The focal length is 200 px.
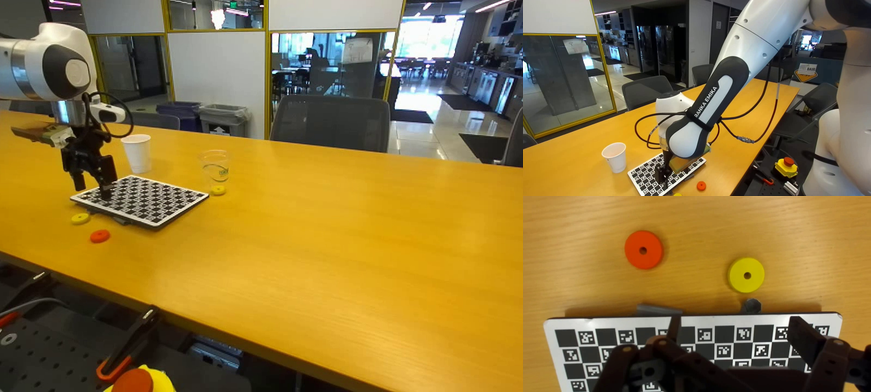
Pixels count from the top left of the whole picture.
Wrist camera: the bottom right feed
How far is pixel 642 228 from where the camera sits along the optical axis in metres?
0.196

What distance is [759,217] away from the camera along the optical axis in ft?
0.644

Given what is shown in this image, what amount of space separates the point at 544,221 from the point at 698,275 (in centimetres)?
15.8

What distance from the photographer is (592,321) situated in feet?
0.648

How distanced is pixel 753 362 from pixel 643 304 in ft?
0.441

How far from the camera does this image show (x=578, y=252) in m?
0.200

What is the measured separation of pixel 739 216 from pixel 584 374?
0.231m

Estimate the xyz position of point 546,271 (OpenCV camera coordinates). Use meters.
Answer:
(-0.155, -0.024, 0.204)

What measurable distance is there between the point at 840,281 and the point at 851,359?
0.136 meters

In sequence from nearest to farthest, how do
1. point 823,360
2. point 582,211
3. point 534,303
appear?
point 823,360 < point 582,211 < point 534,303

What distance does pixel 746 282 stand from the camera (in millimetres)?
203

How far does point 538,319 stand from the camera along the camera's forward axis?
8.53 inches

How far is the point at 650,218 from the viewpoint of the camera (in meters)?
0.194

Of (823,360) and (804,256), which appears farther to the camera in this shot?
(804,256)

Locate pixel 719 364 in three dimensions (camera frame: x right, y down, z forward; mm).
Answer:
(24, 75, 217)

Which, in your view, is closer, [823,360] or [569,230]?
[823,360]

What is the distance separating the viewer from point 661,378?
0.378ft
